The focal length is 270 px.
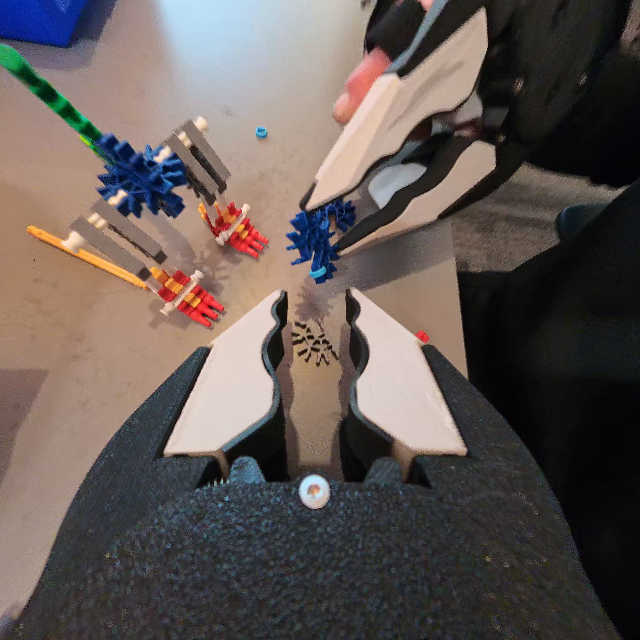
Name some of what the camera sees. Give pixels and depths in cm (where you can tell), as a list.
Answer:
- loose blue ring (261, 131)
- grey snowflake connector (313, 346): 17.5 cm

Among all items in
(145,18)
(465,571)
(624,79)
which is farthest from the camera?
(145,18)

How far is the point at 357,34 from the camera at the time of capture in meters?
0.286

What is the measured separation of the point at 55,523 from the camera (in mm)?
135

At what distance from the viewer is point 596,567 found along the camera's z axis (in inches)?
6.79

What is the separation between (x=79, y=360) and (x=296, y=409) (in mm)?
133

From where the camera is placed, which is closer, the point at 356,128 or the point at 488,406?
the point at 488,406

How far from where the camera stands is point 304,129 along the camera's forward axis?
23.6 centimetres

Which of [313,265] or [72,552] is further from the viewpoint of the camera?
[313,265]

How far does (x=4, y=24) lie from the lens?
0.704 ft

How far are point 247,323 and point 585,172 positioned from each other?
35.2cm

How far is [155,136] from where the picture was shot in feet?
0.705

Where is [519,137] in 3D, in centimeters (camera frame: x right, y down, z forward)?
(10.7, -9.8, 14.4)

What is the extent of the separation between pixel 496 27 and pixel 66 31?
1.074ft

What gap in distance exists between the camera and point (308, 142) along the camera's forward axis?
23.3cm

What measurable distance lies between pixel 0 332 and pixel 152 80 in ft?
0.756

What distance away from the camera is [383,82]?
0.114 m

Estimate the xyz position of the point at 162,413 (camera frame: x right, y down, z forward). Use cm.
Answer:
(-4.1, 2.5, 7.0)
